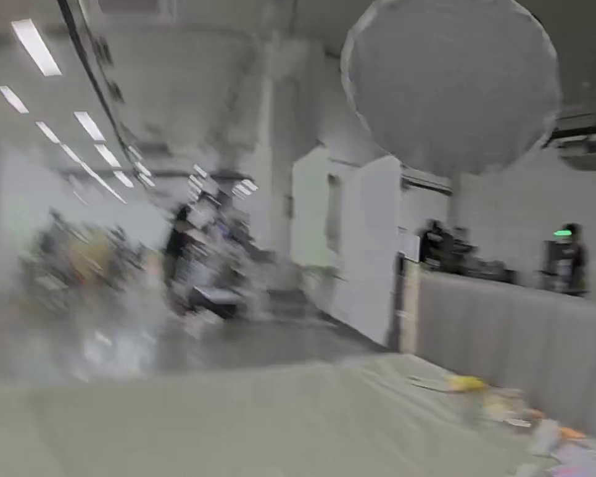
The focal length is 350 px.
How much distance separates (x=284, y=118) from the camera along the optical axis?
6486 millimetres

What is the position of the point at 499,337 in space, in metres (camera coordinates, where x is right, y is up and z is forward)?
(0.644, -0.283, 0.967)

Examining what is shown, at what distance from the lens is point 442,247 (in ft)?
18.701

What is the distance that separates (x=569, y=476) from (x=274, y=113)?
6656 mm

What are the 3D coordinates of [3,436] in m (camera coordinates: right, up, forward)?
(-0.711, -0.405, 0.540)

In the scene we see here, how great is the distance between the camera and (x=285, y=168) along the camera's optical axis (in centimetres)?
644.9

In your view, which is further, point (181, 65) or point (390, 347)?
point (181, 65)

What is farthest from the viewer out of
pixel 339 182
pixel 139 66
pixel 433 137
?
pixel 139 66

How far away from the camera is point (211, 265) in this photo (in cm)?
420.1

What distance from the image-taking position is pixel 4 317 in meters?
4.146

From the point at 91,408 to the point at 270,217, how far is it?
217.68 inches

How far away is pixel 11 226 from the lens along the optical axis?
18.618 ft

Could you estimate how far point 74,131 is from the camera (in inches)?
250.48

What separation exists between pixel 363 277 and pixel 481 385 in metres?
2.665

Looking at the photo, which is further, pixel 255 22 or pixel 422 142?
pixel 255 22

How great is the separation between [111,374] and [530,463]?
2716 mm

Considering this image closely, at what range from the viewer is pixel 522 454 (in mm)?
573

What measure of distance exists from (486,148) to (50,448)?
1.726m

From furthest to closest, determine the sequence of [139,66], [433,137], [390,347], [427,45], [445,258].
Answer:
1. [139,66]
2. [445,258]
3. [390,347]
4. [433,137]
5. [427,45]

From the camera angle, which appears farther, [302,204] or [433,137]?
[302,204]

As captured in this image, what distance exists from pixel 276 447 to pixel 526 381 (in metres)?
0.764

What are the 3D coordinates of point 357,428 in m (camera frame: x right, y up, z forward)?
(0.144, -0.447, 0.740)

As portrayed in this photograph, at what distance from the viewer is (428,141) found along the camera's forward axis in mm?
1397
